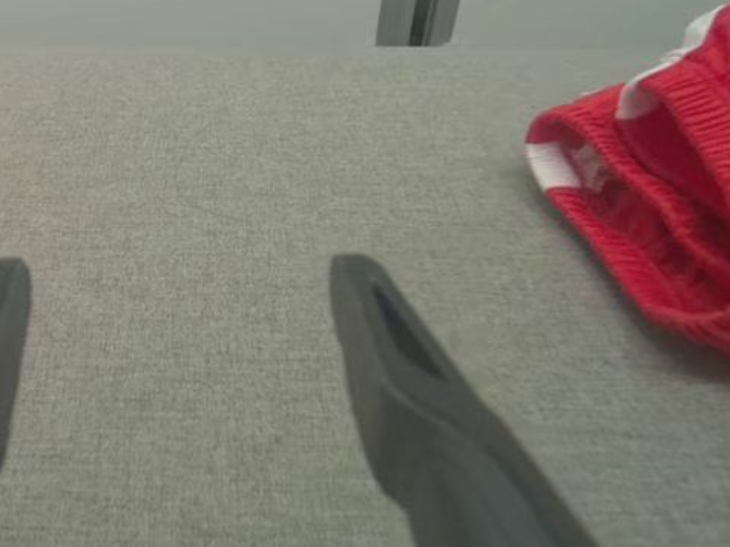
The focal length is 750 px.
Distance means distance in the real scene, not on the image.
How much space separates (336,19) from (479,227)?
0.459 m

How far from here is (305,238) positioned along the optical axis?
0.823 ft

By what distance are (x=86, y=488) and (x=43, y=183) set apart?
0.424ft

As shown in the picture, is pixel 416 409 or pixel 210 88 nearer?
pixel 416 409

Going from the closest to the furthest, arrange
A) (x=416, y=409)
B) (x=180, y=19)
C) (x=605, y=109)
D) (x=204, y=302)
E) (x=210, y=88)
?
(x=416, y=409)
(x=204, y=302)
(x=605, y=109)
(x=210, y=88)
(x=180, y=19)

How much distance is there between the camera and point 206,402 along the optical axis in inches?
7.71

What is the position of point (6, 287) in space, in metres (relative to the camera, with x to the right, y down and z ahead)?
(-0.044, 0.002, 0.088)

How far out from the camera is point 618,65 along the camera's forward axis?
16.03 inches

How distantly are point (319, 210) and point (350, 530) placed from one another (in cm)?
11.5

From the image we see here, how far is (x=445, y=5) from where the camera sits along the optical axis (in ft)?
2.246

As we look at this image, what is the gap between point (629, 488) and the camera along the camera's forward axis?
0.650 ft

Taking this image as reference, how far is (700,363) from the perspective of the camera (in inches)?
9.10

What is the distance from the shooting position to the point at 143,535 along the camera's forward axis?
0.553 ft

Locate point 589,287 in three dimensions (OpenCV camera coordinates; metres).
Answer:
(0.065, 0.003, 0.249)

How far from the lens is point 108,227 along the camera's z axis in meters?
0.243

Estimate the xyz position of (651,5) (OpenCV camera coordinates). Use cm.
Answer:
(24.7, -23.5, 70.6)

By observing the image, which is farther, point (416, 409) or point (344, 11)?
point (344, 11)

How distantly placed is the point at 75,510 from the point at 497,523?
0.420ft

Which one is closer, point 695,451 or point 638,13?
point 695,451

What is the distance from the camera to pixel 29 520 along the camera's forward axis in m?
0.165

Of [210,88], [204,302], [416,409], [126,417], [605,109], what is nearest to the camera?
[416,409]

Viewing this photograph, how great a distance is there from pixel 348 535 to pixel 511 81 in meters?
0.257

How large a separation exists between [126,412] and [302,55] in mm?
253
